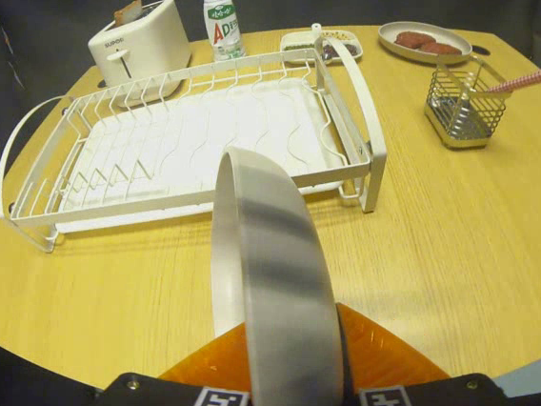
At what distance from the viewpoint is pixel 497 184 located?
278mm

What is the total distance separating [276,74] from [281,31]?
0.897 ft

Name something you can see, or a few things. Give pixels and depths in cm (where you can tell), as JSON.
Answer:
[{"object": "round grey-white plate", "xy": [273, 281], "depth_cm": 8.4}, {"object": "red-striped handle", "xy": [516, 83]}, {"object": "white wire dish rack", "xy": [188, 137]}, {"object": "metal wire basket", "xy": [464, 111]}, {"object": "wooden bench", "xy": [503, 242], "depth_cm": 23.2}]

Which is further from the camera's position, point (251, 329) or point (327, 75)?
point (327, 75)

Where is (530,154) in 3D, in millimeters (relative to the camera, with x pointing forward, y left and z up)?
(298, -336, 68)

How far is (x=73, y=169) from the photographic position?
0.386 m

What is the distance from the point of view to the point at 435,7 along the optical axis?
652 millimetres

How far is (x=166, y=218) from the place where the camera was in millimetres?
312

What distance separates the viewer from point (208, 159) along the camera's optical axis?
362 mm

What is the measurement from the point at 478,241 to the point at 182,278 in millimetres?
272

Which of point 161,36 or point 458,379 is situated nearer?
point 458,379

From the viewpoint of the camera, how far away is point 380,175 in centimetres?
23.9

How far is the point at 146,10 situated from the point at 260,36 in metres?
0.278

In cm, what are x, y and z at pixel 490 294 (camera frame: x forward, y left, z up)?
(20.2, -17.9, -9.2)

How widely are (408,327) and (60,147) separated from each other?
22.44 inches

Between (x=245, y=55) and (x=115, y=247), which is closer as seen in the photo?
(x=115, y=247)

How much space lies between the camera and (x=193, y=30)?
71.8 centimetres

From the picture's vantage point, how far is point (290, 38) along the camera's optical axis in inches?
22.27
